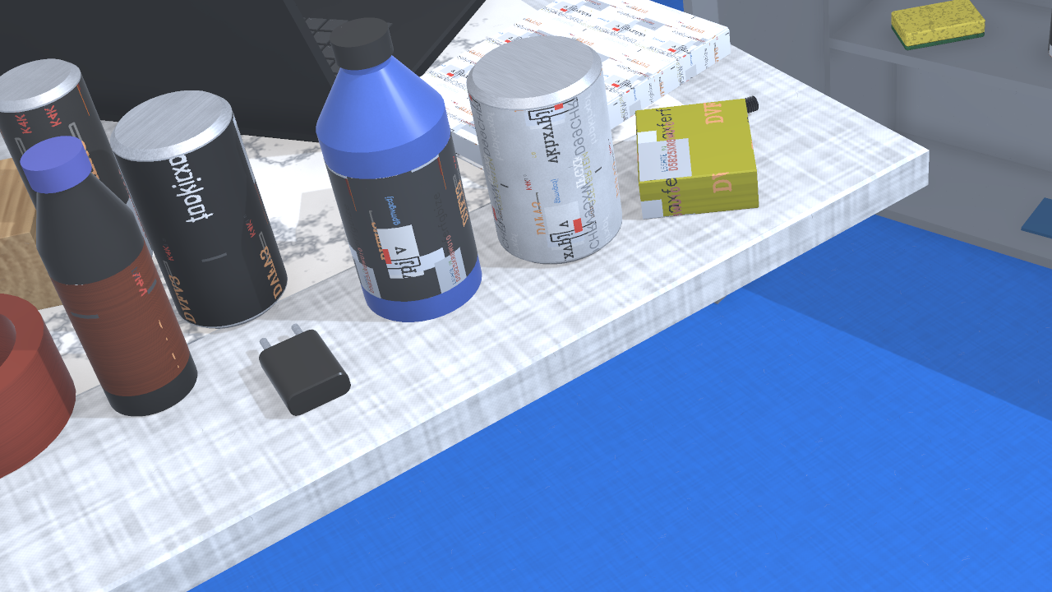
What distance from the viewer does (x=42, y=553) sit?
2.173 ft

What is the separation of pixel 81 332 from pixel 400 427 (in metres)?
0.170

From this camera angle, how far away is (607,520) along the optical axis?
68.58 inches

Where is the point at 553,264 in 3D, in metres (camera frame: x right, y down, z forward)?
(0.016, -0.018, 0.778)

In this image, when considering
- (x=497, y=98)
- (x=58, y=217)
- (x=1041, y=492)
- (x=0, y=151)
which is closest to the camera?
(x=58, y=217)

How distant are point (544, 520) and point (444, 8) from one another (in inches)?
35.26

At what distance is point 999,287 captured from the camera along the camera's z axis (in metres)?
1.971

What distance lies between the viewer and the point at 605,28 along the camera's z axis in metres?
0.943

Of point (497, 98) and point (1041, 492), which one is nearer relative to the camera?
point (497, 98)

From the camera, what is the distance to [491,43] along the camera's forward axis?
95.1cm

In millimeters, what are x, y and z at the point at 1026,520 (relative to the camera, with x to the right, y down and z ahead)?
(601, 270, 1639)

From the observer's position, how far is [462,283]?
75.5 centimetres

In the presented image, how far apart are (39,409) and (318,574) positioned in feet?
3.529

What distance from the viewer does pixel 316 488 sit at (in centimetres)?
67.9

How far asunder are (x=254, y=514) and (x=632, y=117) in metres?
0.371

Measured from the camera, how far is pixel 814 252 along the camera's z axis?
6.885 feet

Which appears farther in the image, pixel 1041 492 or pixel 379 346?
pixel 1041 492
